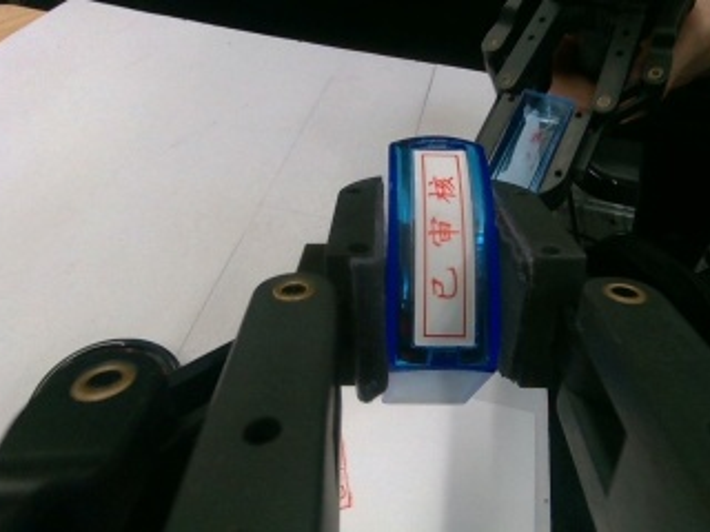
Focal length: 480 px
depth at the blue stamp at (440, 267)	8.7cm
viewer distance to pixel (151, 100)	42.0cm
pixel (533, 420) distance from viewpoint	24.5cm
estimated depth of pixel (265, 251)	31.5cm
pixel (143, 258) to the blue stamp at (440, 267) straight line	26.5cm
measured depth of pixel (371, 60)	48.4cm
